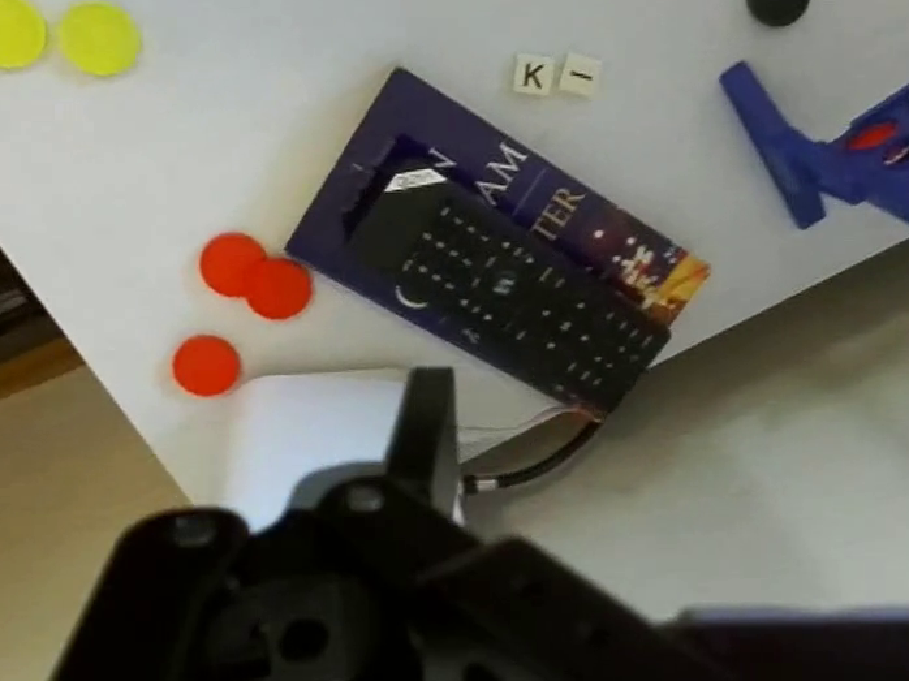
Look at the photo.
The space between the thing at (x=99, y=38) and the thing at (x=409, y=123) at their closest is 9.7 centimeters.
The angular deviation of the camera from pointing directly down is 24°.
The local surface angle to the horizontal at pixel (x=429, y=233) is 6°.
